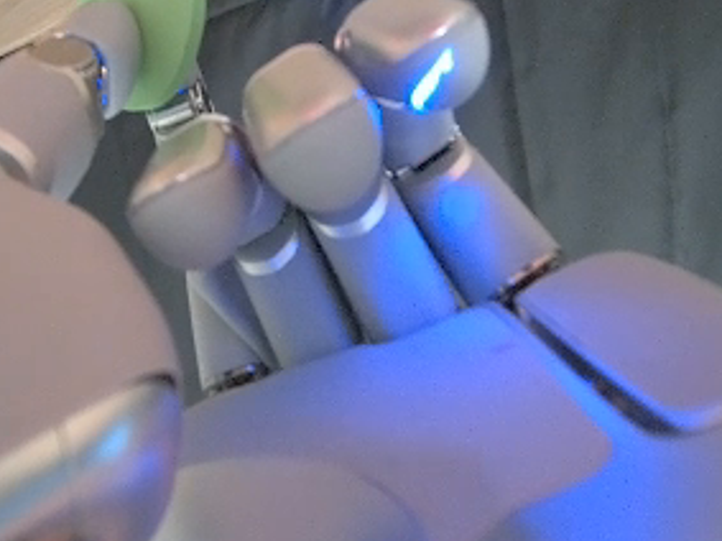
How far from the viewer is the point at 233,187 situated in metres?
0.088

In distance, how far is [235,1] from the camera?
52.8 cm

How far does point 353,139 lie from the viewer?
0.273 ft

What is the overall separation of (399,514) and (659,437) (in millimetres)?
28

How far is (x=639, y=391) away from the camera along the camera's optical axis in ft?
0.235

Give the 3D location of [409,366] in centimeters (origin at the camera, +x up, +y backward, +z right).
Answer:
(-1.2, -8.3, 0.6)

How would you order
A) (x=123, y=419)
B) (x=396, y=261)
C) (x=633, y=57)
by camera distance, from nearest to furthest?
1. (x=123, y=419)
2. (x=396, y=261)
3. (x=633, y=57)

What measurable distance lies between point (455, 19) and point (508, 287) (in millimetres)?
41

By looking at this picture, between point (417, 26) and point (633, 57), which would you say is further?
point (633, 57)

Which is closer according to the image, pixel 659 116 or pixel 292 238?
pixel 292 238

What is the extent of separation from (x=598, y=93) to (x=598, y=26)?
5.1 centimetres

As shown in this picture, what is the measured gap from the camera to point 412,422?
0.246ft

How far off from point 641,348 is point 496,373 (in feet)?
0.055

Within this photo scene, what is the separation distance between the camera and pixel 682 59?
0.505m

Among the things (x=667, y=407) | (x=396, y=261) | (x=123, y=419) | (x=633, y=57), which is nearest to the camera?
(x=123, y=419)

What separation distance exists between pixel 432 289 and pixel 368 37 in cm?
4.1

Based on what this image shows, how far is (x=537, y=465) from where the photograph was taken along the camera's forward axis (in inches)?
2.66

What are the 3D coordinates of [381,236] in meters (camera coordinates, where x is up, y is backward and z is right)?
(0.006, -0.099, 0.003)

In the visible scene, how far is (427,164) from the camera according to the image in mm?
105

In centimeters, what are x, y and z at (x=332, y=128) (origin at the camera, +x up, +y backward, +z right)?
(1.9, -8.1, -0.4)

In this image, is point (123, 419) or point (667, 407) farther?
point (667, 407)

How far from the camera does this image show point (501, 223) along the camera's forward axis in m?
0.103
